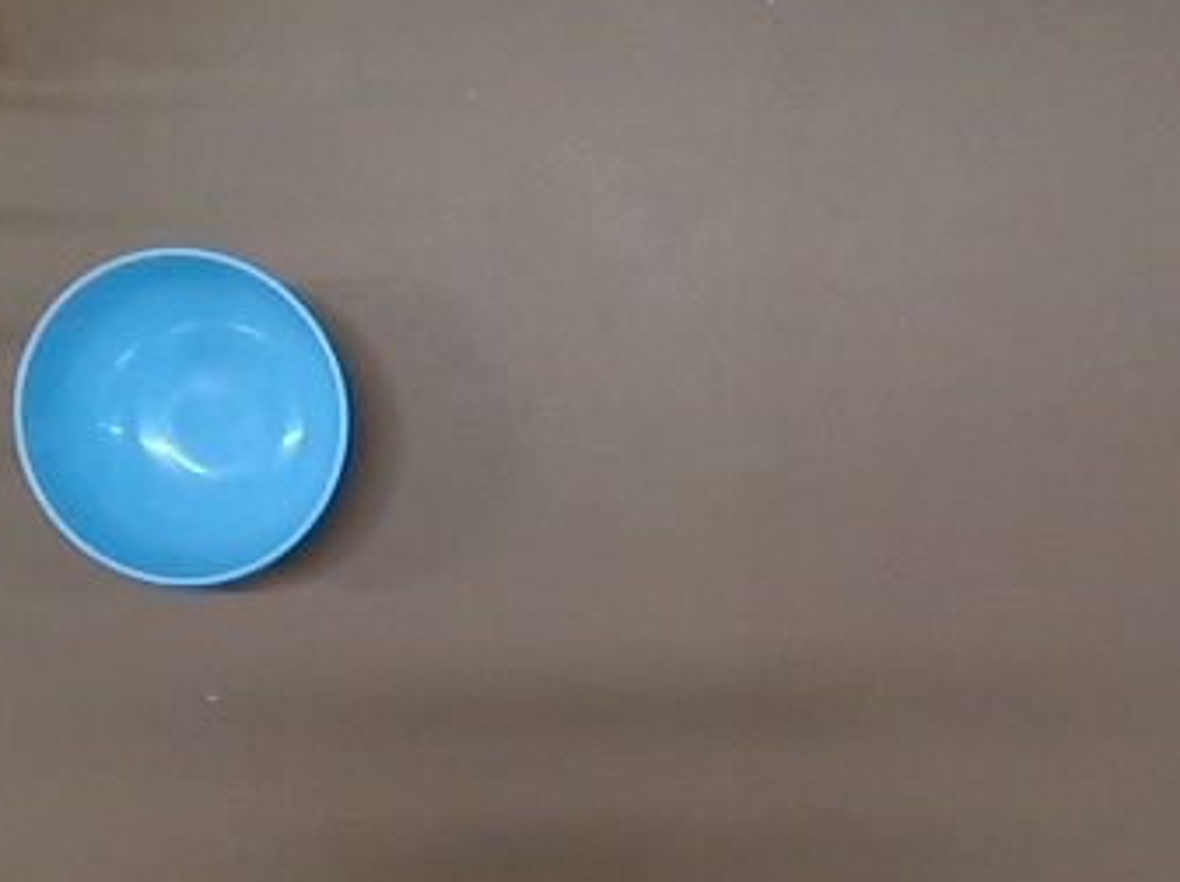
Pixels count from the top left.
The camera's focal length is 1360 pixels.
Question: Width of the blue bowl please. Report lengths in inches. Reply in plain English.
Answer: Best guess: 5.2 in.

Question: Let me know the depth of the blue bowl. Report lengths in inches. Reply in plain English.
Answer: About 22.8 in from the camera.

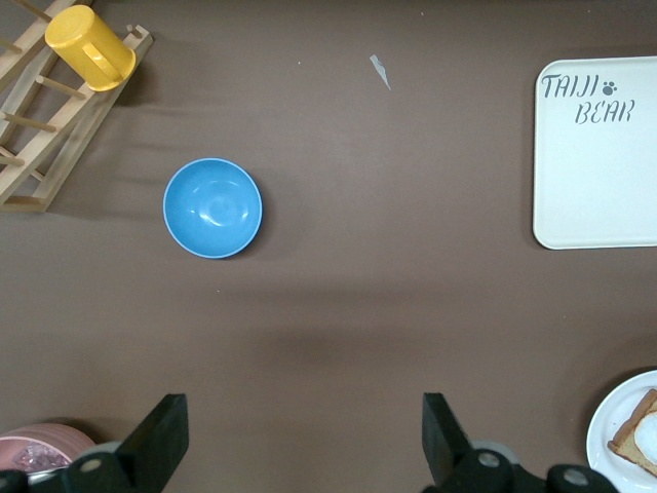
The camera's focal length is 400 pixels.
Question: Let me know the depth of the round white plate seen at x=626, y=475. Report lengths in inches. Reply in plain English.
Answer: About 23.8 in from the camera.

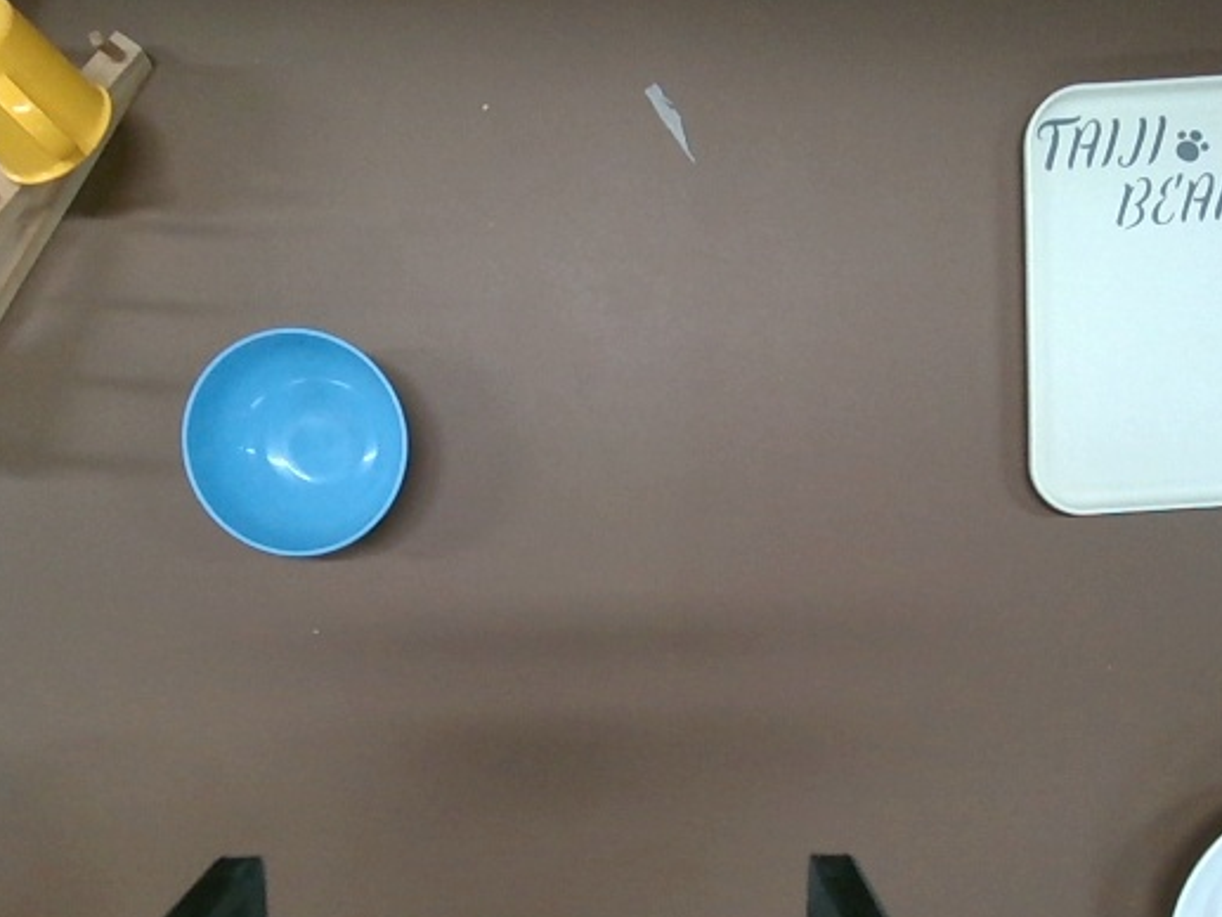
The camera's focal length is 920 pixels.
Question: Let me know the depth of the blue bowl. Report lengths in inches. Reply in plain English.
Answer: About 22.8 in from the camera.

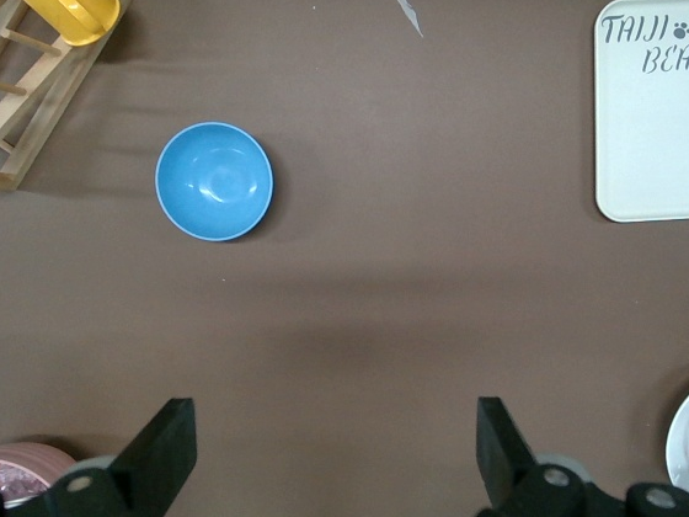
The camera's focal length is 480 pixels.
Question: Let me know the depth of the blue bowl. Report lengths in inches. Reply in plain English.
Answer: About 22.9 in from the camera.

